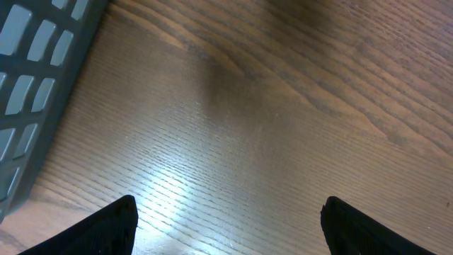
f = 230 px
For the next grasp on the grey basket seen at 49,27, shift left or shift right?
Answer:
Left.
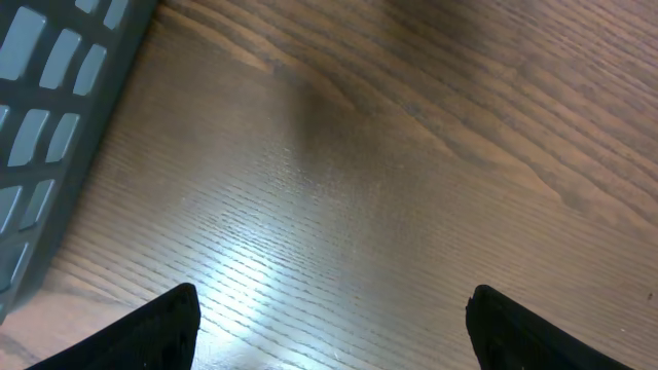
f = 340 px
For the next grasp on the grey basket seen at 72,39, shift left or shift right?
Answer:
Left.
